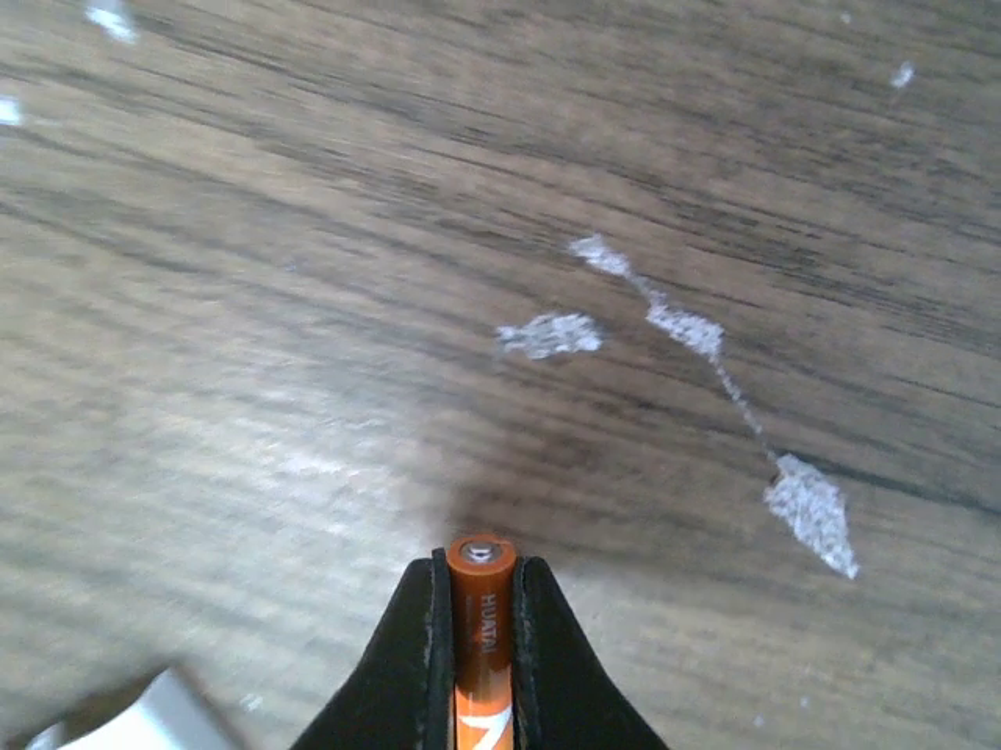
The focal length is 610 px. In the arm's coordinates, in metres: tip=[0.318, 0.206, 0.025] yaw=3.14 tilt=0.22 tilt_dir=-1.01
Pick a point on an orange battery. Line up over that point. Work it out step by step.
Orange battery: at (480, 561)
Where the gripper would land: (507, 595)
Offset right in the image ≈ -0.003 m
Offset up in the image ≈ 0.010 m
Image right, in the arm's axes = (cos(yaw), sin(yaw)) = (cos(3.14), sin(3.14)) = (-1.000, 0.002)
Image up, in the arm's axes = (-sin(yaw), cos(yaw)) = (-0.002, -1.000)
Move = offset right * image right + offset up * image up = -0.003 * (-1.000, 0.002) + 0.010 * (-0.002, -1.000) = (0.003, -0.010) m
Goal = tip + move = (0.318, 0.206) + (0.003, -0.010) = (0.321, 0.196) m
Length of the move = sqrt(0.003^2 + (-0.010)^2) = 0.010 m
Lined up before moving (within 0.02 m)? 0.010 < 0.02, so yes
